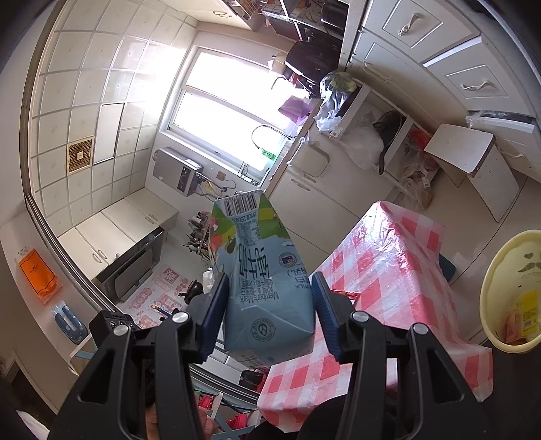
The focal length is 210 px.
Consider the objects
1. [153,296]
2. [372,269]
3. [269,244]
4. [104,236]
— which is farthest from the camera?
[153,296]

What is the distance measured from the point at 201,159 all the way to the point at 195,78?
0.922 m

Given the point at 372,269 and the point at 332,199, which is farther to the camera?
the point at 332,199

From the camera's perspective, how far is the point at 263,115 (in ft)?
5.657

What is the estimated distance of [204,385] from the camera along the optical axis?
0.651m

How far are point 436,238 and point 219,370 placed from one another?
56.11 inches

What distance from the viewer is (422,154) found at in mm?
824

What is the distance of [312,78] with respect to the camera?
3.268 feet

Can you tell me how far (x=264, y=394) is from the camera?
0.434 metres

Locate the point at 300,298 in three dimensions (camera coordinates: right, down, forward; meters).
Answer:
(0.015, 0.036, 0.098)

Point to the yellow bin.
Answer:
[490,291]

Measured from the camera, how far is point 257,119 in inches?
68.60

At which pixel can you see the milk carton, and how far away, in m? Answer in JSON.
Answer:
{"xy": [260, 274], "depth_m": 0.110}

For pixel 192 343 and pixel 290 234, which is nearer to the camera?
pixel 192 343

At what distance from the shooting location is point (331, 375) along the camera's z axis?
11.65 inches

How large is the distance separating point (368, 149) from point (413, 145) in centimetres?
30.8

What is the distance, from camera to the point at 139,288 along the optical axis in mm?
1761

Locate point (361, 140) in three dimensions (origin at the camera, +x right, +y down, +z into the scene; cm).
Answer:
(44.1, -41.5, 88.0)

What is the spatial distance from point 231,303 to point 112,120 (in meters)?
2.031
